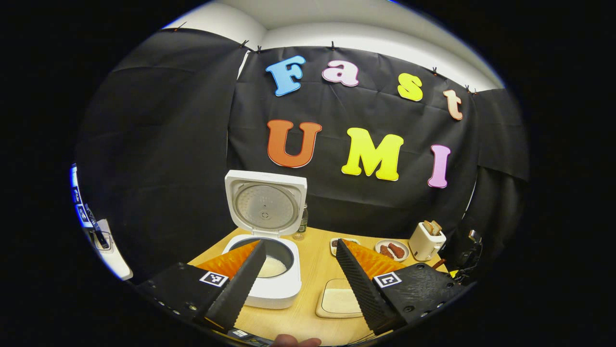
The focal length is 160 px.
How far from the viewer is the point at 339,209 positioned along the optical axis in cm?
84.6

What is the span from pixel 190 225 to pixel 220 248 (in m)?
0.354

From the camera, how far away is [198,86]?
522mm

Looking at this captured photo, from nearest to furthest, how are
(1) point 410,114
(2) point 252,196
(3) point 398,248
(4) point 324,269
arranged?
(2) point 252,196 → (4) point 324,269 → (3) point 398,248 → (1) point 410,114

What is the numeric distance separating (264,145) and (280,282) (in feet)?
2.592

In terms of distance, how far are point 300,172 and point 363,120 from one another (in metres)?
0.486

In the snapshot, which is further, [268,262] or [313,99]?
[313,99]

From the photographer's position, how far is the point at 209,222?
76.6cm

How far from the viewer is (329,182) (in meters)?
0.844

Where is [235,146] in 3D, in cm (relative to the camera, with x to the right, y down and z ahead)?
(-43.7, -20.5, 85.7)

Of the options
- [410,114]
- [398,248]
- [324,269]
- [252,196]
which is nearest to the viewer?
[252,196]

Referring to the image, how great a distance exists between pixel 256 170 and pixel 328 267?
0.709 m

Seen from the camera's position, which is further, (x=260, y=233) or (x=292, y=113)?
(x=292, y=113)

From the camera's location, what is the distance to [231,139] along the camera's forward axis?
0.845 m

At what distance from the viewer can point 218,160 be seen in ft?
2.600

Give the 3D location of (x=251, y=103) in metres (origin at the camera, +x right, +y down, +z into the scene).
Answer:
(-0.339, -0.507, 0.811)

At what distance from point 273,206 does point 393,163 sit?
0.689 metres

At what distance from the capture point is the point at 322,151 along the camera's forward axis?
828 millimetres

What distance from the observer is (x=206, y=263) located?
7.9 centimetres

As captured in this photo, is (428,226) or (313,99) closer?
(428,226)

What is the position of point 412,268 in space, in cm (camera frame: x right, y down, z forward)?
(6.8, 6.8, 6.4)

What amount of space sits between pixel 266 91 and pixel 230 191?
767mm

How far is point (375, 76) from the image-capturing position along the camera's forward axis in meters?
0.664
